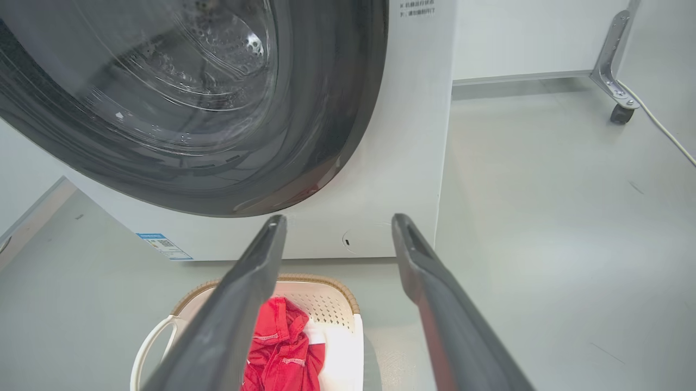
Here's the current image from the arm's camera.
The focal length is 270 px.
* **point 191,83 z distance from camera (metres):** 0.341
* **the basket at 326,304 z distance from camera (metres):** 0.441
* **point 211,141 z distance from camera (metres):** 0.361
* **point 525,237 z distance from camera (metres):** 0.561
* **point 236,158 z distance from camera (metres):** 0.357
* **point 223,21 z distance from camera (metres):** 0.287
